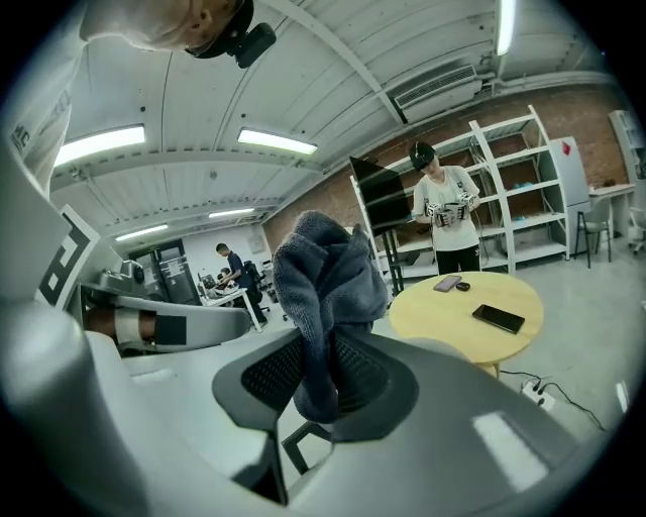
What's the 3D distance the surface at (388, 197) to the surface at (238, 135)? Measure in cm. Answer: The distance is about 173.4 cm.
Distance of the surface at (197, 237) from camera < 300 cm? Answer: no
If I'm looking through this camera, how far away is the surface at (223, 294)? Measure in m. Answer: 1.964 m, roughly.
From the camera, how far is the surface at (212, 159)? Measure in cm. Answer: The camera is 167.8 cm from the surface at (212, 159).
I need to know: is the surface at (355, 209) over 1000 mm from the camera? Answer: yes
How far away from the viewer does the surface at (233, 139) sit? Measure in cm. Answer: I'd estimate 167.0 cm.
